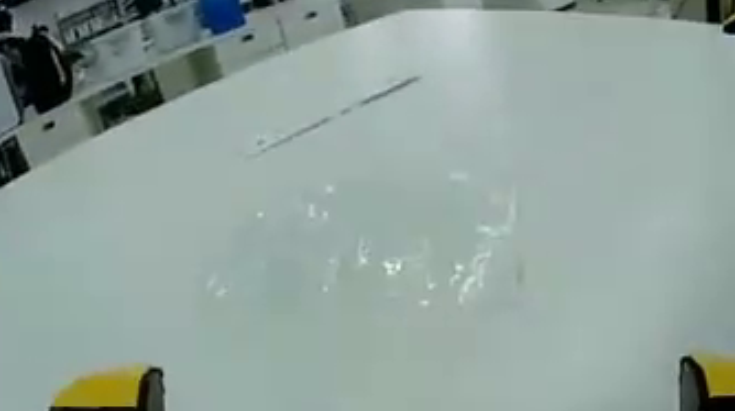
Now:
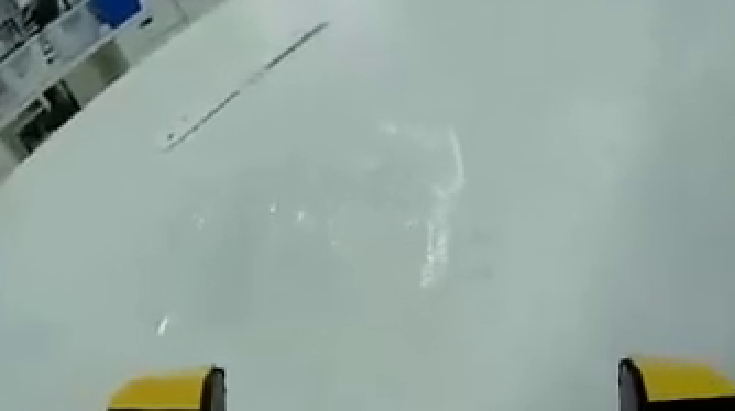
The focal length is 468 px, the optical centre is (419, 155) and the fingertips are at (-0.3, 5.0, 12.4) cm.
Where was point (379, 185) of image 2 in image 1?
[439, 223]
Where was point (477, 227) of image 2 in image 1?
[516, 269]
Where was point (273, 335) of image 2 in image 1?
[309, 333]
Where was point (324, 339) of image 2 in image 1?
[355, 343]
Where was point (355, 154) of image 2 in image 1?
[422, 193]
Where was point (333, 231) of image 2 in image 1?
[389, 257]
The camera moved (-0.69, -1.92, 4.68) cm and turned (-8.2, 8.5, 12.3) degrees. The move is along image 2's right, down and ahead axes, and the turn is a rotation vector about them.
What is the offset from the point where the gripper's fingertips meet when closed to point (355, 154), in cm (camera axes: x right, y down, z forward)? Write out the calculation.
Match in image 1: (422, 193)
Lens distortion: small
Without the rotation = (422, 193) rotated by (8.2, -8.5, -12.3) degrees = (353, 132)
Parallax in y = 132 - 154 = -22 px
Pixels from centre = 132 - 155 = -23 px
Depth = (focal length * move down - pixels from centre * move ahead) / parallax = (468 * (-1.92) - (-23) * 4.68) / (-22) = (-898.56 - (-107.64)) / (-22) = -790.92 / (-22) = 36.0 cm
Right of the camera = (x - centre x) * depth / focal length = (355 - 419) * 36.0 / 468 = -4.9 cm
Down from the camera = (y - centre y) * depth / focal length = (154 - 155) * 36.0 / 468 = -0.1 cm
Offset = (right, down, depth) - fingertips = (-4.9, -0.1, 36.0) - (-0.3, 5.0, 12.4) = (-4.6, -5.1, 23.6) cm
If I closed now, would that point be between the fingertips? no
